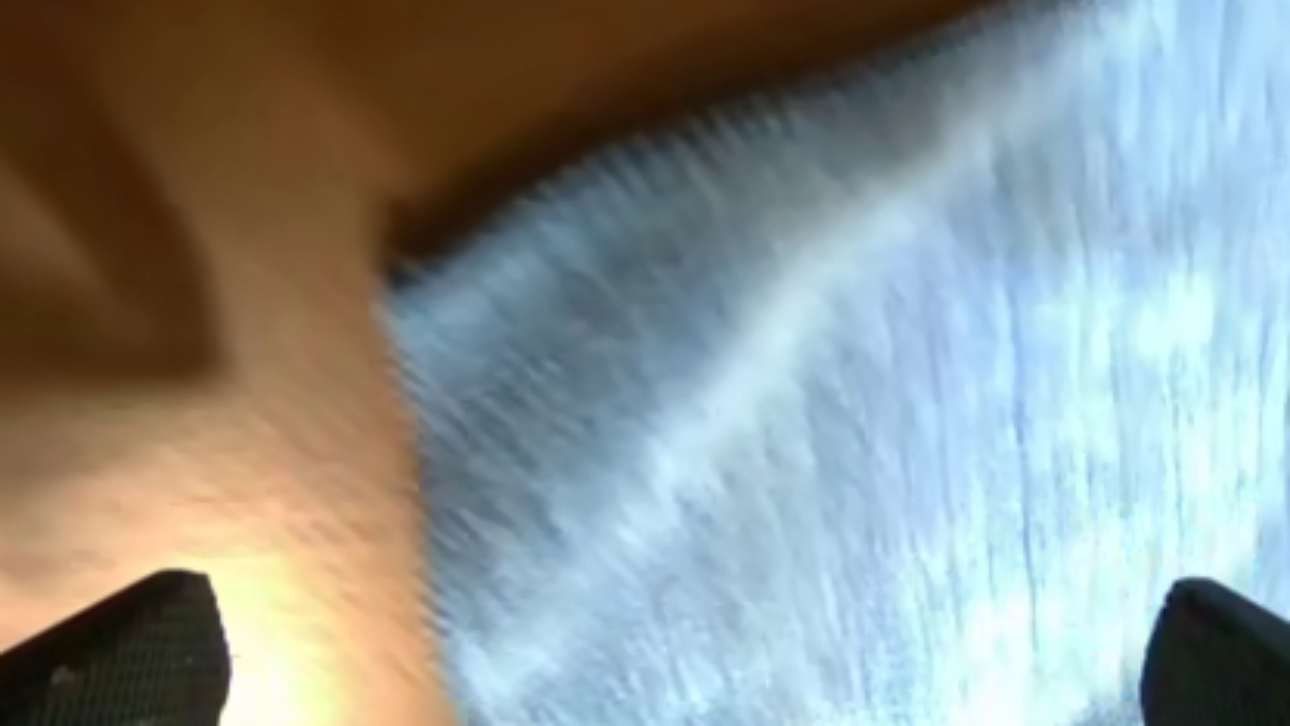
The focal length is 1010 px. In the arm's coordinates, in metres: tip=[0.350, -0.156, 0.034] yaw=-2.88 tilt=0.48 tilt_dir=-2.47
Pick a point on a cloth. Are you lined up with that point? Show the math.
Cloth: pixel (1021, 330)
Where the gripper would land: (526, 442)
Gap right in the picture ≈ 0.084 m
Gap up in the picture ≈ 0.004 m
Picture right, in the arm's axes = (cos(yaw), sin(yaw)) = (cos(-2.88), sin(-2.88)) = (-0.966, -0.259)
Picture up, in the arm's axes = (-sin(yaw), cos(yaw)) = (0.259, -0.966)
Move = gap right · picture right + gap up · picture up = 0.084 · (-0.966, -0.259) + 0.004 · (0.259, -0.966) = (-0.080, -0.026) m
Goal = tip + move = (0.350, -0.156) + (-0.080, -0.026) = (0.270, -0.182) m
Length of the move = √((-0.080)² + (-0.026)²) = 0.084 m
Lined up (within 0.02 m)? 0.084 ≥ 0.02, so no
